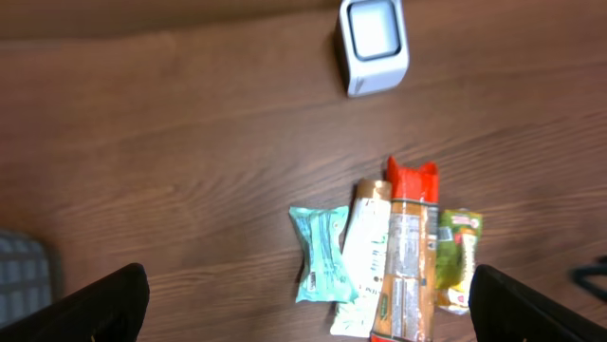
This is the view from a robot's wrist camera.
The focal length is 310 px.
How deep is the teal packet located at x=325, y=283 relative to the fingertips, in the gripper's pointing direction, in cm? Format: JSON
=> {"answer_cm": 22.4}
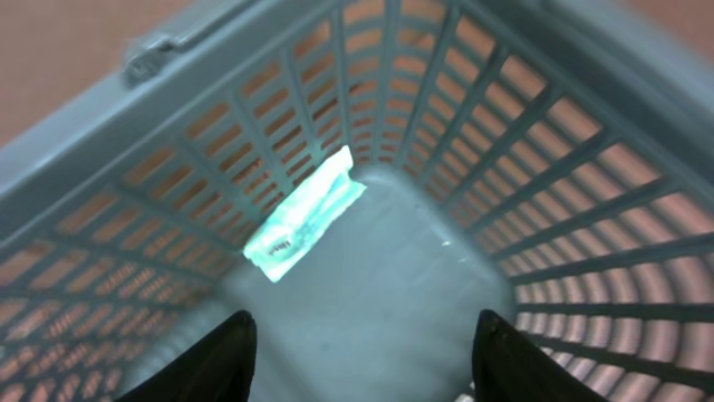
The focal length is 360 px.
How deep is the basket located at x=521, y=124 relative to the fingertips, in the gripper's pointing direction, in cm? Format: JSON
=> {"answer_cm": 14.3}
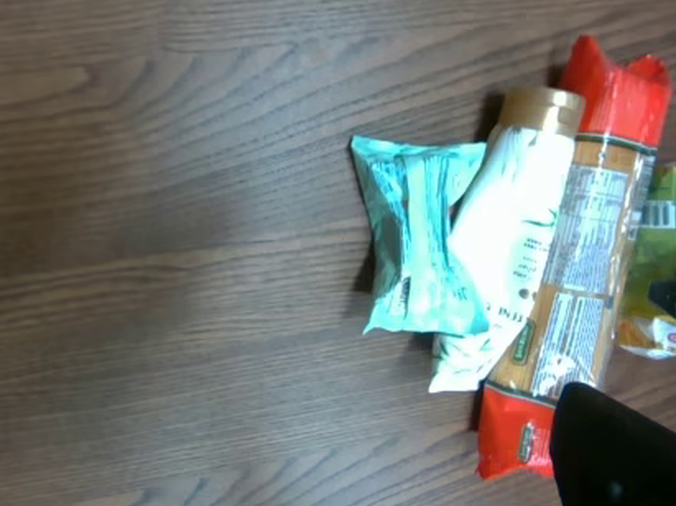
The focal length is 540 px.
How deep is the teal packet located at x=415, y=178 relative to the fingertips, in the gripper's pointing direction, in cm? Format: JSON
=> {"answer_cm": 23.8}
